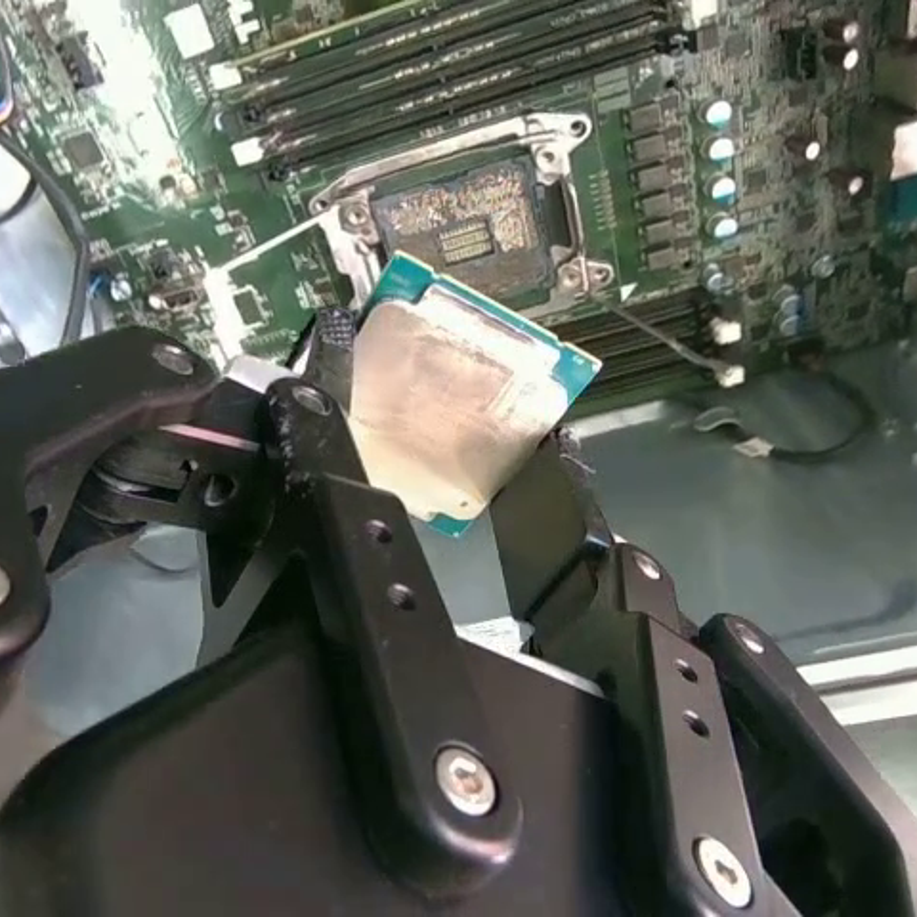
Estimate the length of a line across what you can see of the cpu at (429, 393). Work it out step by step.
True span ≈ 4.1 cm
Opposite edges: (353, 350), (532, 452)
Span in pixels = √((532 − 353)² + (452 − 350)²) = 206 px
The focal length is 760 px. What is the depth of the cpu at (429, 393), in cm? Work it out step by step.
Depth = focal length × true span ÷ span in pixels = 760 × 4.1 ÷ 206 = 15.1 cm
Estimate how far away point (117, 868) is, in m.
0.050
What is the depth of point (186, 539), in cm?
35.1
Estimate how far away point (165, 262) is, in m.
0.289
